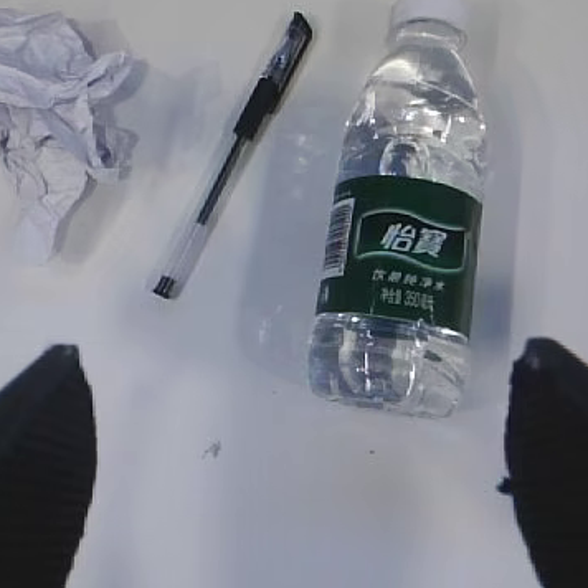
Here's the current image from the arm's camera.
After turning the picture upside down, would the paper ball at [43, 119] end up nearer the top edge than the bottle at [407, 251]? no
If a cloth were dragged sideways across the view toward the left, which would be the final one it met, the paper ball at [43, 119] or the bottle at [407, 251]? the paper ball
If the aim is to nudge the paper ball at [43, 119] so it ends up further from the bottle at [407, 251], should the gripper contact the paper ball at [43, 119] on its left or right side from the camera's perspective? right
